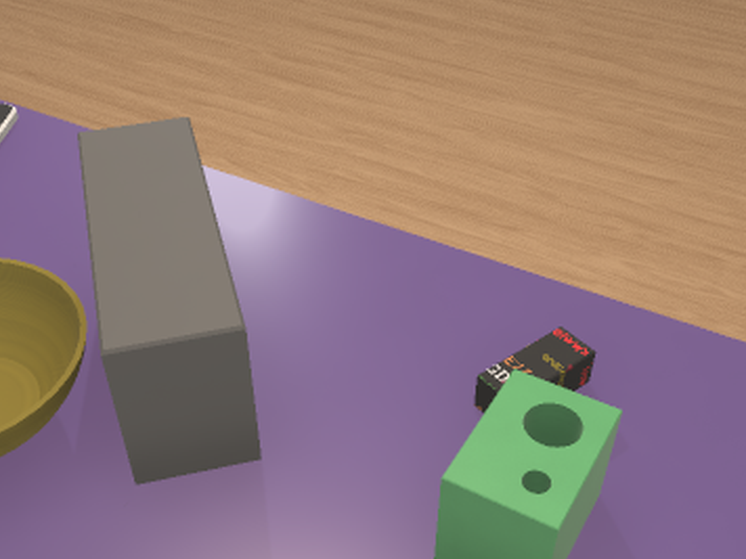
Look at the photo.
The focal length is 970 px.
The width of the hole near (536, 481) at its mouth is 1 cm.
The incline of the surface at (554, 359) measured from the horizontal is 1 deg.
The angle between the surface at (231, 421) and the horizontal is 90 deg.
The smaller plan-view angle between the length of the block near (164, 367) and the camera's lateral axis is 74 deg.
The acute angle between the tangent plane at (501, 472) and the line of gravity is 90 deg.
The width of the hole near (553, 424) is 2 cm.
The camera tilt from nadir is 50 deg.
